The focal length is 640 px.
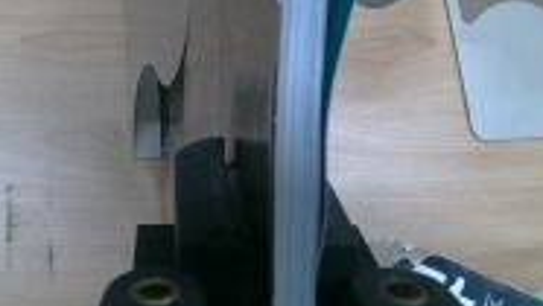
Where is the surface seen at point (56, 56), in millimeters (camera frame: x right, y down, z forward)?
(-117, -53, 332)

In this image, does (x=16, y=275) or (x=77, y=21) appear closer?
(x=16, y=275)

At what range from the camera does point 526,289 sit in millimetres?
412

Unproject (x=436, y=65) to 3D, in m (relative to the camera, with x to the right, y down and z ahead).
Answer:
(0.101, -0.055, 0.421)

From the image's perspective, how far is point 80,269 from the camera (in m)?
0.32

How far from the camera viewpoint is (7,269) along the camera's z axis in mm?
303

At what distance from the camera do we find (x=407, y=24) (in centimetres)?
41.9

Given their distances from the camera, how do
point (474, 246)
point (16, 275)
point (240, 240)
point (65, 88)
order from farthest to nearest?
point (474, 246) → point (65, 88) → point (16, 275) → point (240, 240)

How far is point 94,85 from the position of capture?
0.34 m

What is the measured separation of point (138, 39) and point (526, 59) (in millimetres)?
266

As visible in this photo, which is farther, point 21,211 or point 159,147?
point 159,147

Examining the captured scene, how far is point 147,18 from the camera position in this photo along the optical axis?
29.0cm

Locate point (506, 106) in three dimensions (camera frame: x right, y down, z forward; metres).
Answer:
(0.147, -0.030, 0.431)

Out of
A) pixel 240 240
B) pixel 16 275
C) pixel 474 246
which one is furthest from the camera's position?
pixel 474 246

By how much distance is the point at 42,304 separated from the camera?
30.6cm

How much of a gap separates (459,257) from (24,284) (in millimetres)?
253

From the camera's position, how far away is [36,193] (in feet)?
1.03

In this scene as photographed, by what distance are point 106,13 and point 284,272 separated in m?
0.31

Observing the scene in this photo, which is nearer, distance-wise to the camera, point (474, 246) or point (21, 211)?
point (21, 211)

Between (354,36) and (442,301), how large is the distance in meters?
0.34

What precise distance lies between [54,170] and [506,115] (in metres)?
0.28

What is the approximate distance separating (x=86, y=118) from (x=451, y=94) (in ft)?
0.75

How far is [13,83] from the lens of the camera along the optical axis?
0.32 meters
